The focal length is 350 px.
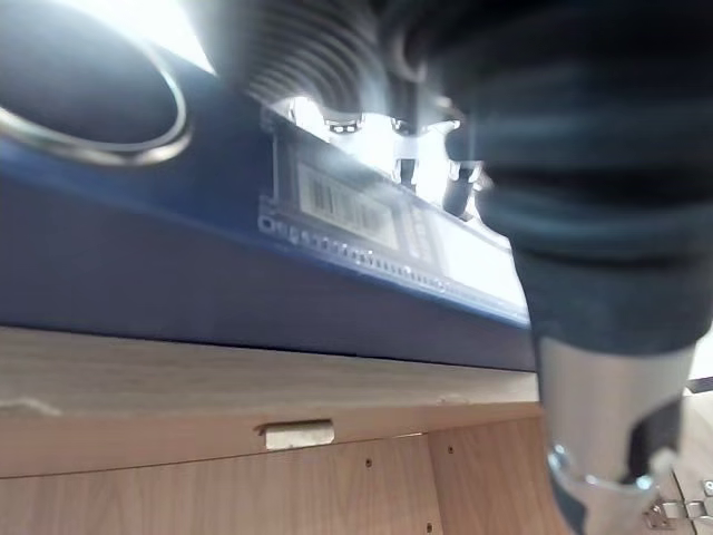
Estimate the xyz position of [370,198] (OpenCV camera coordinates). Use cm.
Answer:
(0.2, -2.3, 8.8)

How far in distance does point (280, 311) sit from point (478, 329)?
0.174 feet

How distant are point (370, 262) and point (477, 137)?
3.1 cm

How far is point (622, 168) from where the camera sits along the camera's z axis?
0.051 metres

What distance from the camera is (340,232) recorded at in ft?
0.238

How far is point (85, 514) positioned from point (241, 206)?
32.7 cm

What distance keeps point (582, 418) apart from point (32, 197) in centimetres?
9.5

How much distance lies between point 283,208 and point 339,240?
1.2 centimetres

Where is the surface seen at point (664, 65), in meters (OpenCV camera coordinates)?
(0.039, -0.029, 0.044)

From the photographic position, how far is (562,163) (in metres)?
0.056

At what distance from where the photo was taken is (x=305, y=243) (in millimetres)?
64

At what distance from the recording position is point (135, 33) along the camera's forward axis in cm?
6.1

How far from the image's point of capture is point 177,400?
0.061m

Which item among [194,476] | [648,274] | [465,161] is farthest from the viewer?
[194,476]

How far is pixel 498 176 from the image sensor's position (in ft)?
0.210

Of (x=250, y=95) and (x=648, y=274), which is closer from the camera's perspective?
(x=648, y=274)

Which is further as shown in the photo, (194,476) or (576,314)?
(194,476)

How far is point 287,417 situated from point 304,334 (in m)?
0.022

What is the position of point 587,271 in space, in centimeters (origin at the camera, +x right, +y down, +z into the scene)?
(3.9, -0.3, 6.0)

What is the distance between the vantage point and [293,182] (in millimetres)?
71

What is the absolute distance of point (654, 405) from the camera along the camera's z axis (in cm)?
6.4

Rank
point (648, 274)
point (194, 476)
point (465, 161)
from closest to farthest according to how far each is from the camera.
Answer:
1. point (648, 274)
2. point (465, 161)
3. point (194, 476)
